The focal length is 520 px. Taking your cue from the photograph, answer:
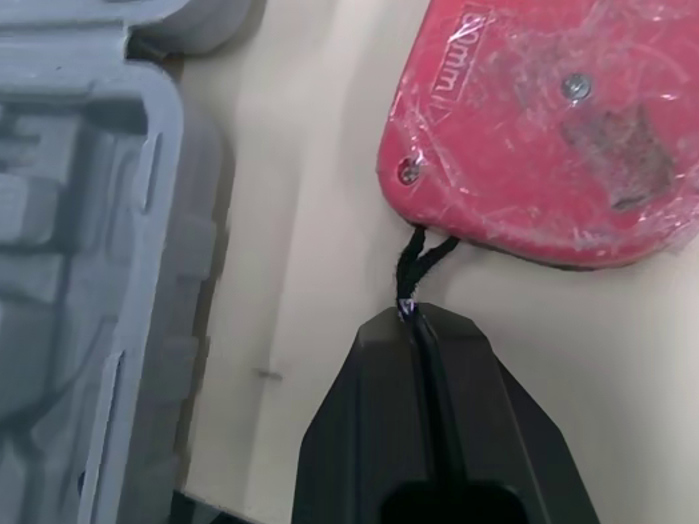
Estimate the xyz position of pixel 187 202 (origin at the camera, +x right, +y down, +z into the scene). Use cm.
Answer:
(-3.2, -1.2, 10.3)

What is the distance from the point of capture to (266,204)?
0.12 m

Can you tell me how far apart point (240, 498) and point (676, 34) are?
4.72 inches

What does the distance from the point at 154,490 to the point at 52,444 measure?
3.3 centimetres

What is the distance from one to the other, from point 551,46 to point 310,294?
0.07 metres

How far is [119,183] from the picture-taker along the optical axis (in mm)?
119

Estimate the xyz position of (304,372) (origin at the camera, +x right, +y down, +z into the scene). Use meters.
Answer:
(-0.010, 0.024, 0.112)

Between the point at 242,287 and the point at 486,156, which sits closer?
the point at 486,156

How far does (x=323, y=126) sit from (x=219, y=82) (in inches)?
1.13

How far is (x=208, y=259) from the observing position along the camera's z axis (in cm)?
10.9

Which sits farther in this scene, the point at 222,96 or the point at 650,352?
the point at 222,96

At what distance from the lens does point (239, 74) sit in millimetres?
124

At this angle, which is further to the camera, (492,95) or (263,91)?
(263,91)

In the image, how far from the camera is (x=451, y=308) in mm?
103

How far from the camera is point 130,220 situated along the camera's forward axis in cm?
11.7

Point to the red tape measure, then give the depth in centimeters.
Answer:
(582, 127), 8.6 centimeters

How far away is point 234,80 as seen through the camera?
0.12 meters

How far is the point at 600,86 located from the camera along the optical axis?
0.282 ft
